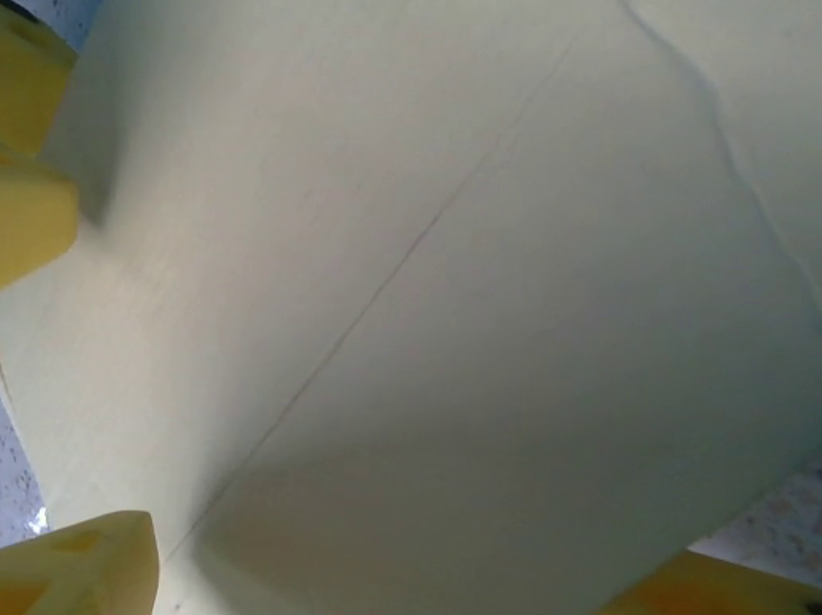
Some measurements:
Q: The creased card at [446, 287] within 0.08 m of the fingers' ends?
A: Yes.
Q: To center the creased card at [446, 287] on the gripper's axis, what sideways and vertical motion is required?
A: Right 0.016 m; up 0.038 m.
